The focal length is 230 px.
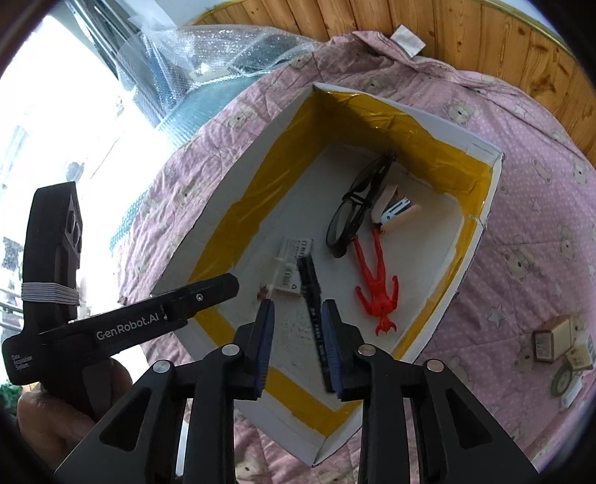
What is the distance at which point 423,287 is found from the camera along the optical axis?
22.6 cm

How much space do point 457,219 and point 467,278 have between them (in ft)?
0.241

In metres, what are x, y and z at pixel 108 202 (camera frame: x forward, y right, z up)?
(0.588, -0.646, 0.153)

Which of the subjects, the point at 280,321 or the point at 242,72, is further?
the point at 242,72

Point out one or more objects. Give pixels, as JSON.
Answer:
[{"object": "black pen", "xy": [317, 309]}, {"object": "pink quilt", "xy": [522, 261]}, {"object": "white box", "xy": [481, 209]}]

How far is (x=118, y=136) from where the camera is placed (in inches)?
26.63

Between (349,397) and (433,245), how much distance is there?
22.8 cm

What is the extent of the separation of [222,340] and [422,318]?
0.652ft

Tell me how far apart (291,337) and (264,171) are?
19.7 cm

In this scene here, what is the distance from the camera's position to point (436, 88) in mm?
280

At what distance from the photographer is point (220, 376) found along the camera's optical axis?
64 mm

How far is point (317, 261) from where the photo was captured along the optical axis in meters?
0.276

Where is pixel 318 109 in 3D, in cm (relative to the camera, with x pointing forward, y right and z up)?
(24.9, 2.9, 17.1)

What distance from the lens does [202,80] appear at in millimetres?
585

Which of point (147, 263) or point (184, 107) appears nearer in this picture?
point (147, 263)

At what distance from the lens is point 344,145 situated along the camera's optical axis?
0.304m

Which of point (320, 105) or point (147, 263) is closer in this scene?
point (320, 105)

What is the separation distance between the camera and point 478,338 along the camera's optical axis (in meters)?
0.185
